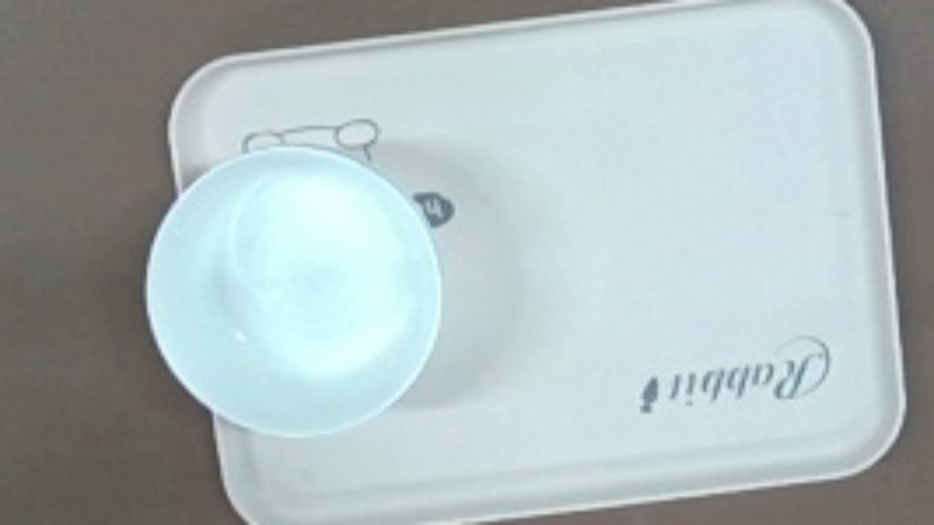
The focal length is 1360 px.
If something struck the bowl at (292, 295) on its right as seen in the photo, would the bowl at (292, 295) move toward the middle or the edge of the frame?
the edge
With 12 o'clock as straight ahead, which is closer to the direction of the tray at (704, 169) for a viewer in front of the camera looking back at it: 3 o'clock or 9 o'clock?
9 o'clock
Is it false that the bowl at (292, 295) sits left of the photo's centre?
no
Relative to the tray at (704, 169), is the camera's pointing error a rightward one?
no
